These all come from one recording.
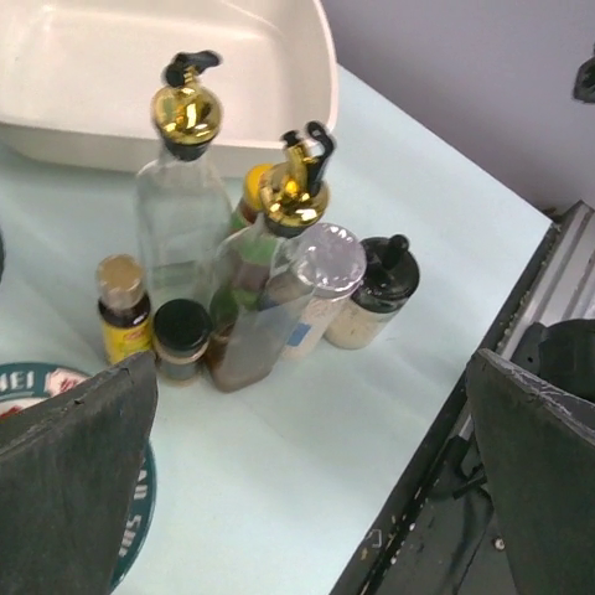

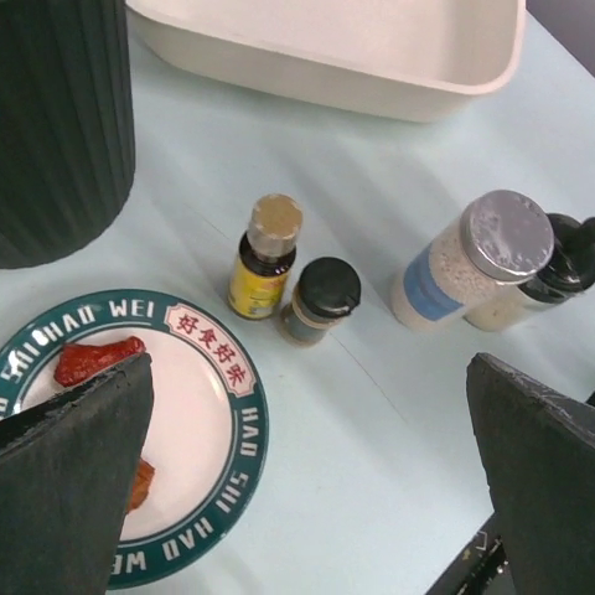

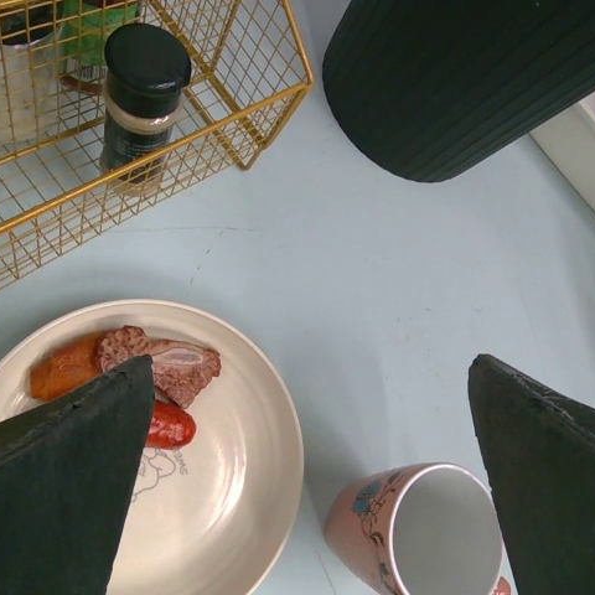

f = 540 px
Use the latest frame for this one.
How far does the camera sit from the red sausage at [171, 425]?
32.1 cm
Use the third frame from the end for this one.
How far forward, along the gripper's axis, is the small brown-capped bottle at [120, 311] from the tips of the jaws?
14.3 cm
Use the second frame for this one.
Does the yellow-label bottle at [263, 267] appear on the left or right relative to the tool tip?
Left
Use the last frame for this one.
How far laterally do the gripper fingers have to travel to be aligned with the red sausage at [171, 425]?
Left: 8.5 cm
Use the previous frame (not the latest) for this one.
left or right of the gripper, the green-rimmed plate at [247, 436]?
Left
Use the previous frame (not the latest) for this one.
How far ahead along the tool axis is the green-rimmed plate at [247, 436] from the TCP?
9.1 cm
